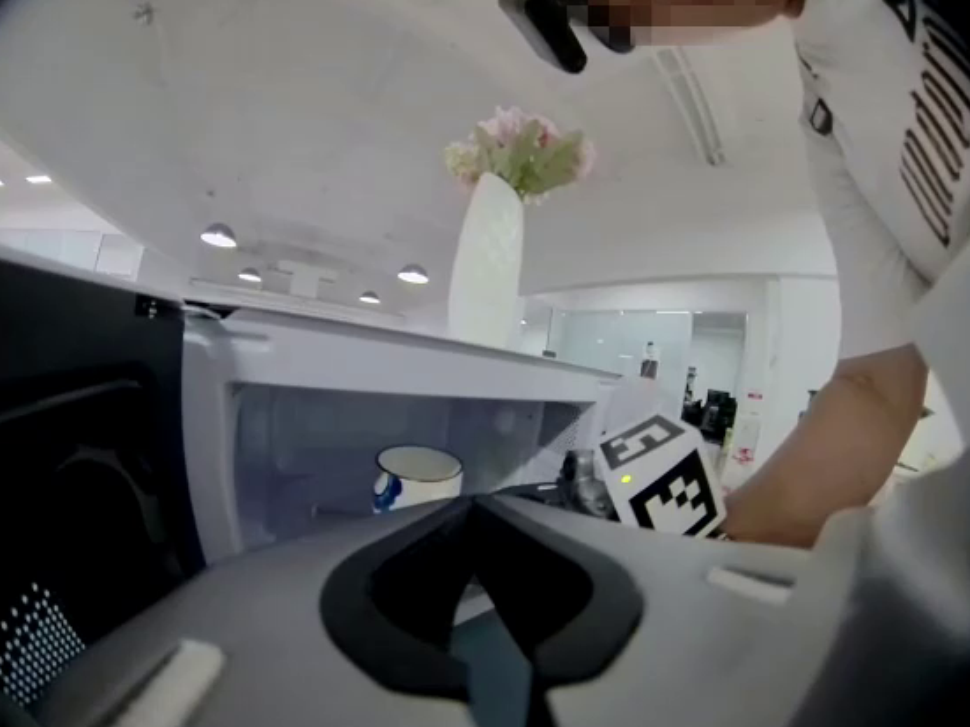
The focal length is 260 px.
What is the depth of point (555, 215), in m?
3.415
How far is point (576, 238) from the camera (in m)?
3.176
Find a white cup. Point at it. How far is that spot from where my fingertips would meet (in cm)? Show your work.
Where the fingertips would meet: at (481, 489), depth: about 11.0 cm
White cup: at (402, 481), depth: about 19.6 cm
Ahead = object depth - fingertip depth = 19.6 - 11.0 = 8.6 cm
Right of the fingertips: about -5.6 cm
Down from the fingertips: about 3.6 cm
Straight-line distance = sqrt(ahead^2 + right^2 + down^2) = sqrt(8.6^2 + (-5.6)^2 + 3.6^2) = 10.9 cm
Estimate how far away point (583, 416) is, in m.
0.249
